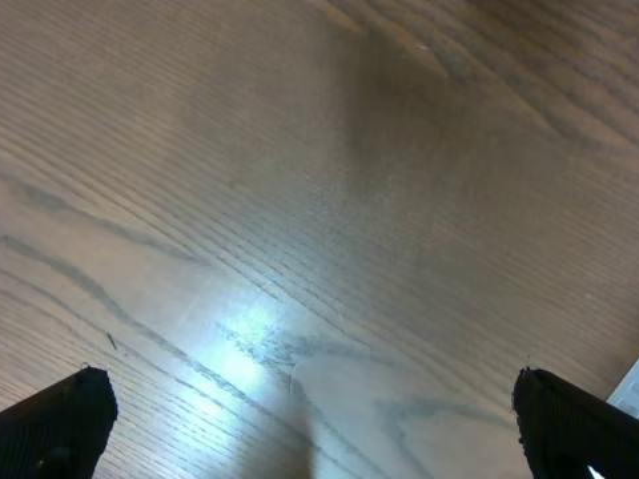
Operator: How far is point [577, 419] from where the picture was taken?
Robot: 2.9 inches
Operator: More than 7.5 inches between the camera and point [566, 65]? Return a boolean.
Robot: true
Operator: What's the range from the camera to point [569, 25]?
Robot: 10.6 inches
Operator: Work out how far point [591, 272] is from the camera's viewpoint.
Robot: 11.2 inches
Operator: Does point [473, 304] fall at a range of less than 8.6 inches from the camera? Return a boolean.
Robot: false
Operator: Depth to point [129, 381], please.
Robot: 12.2 inches
